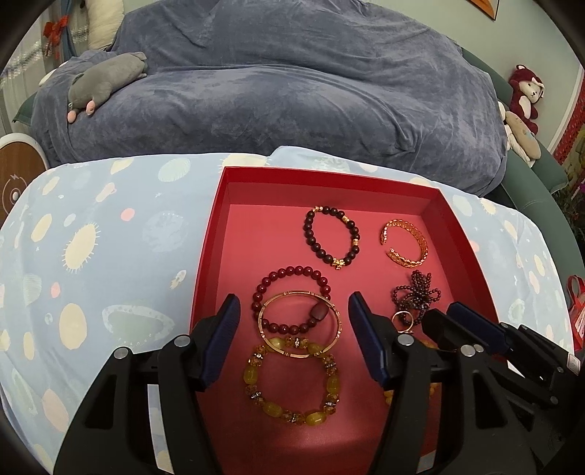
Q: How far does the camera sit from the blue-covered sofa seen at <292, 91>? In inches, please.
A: ~23.4 in
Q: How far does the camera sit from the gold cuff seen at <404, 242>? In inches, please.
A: ~8.9 in
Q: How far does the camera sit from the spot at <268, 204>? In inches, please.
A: ~9.1 in
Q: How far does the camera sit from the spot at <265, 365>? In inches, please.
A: ~5.6 in
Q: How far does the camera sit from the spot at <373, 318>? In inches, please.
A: ~3.6 in
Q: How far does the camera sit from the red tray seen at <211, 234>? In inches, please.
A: ~6.1 in
